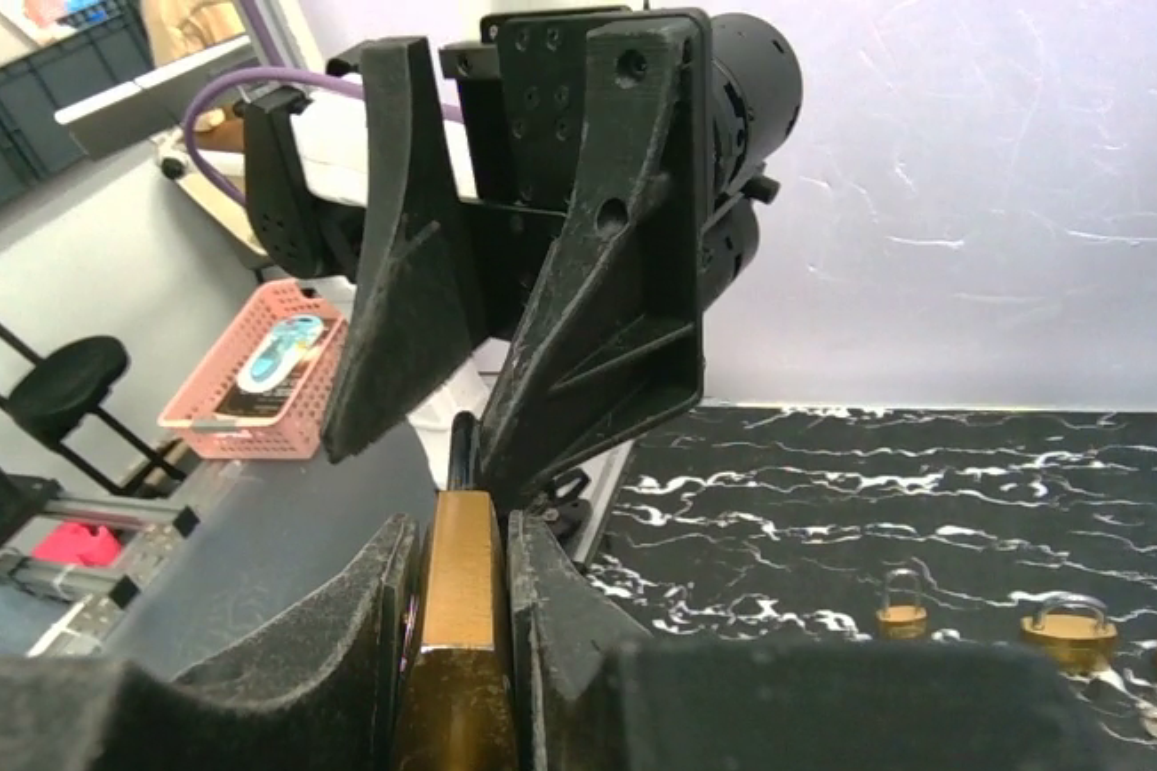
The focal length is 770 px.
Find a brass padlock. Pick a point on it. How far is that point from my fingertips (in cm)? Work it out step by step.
Where the fingertips would meet: pixel (465, 525), depth ≈ 14.9 cm
Brass padlock: pixel (1072, 635), depth ≈ 47.1 cm
Forward = object depth - fingertip depth = 47.1 - 14.9 = 32.2 cm
Right of the fingertips ≈ 35.8 cm
Down from the fingertips ≈ 10.7 cm
Distance = √(forward² + right² + down²) = √(32.2² + 35.8² + 10.7²) = 49.3 cm
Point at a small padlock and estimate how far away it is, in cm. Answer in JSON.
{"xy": [900, 617], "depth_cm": 53.1}
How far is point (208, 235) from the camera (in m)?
2.726
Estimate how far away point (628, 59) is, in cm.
17.6
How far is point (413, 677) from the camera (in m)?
0.086
